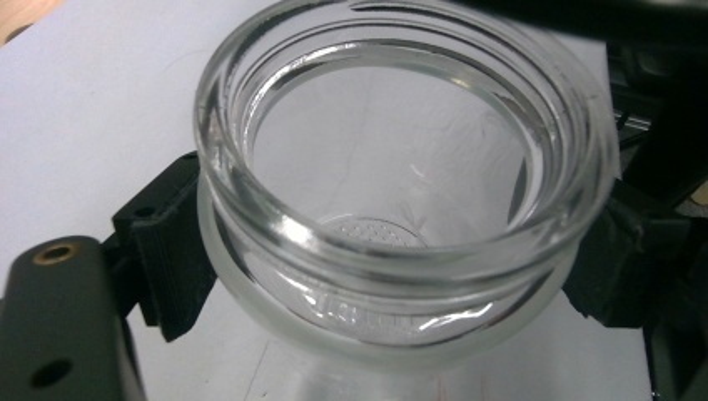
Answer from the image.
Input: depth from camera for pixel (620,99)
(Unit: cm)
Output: Looks like 35.2 centimetres.
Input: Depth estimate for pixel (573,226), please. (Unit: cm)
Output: Its depth is about 8.0 centimetres.
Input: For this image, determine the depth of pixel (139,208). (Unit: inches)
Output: Approximately 3.0 inches.
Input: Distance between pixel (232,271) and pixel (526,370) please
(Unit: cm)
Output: Somewhere around 18.0 centimetres.
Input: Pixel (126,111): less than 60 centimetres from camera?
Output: Yes
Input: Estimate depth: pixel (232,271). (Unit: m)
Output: It's 0.082 metres away.
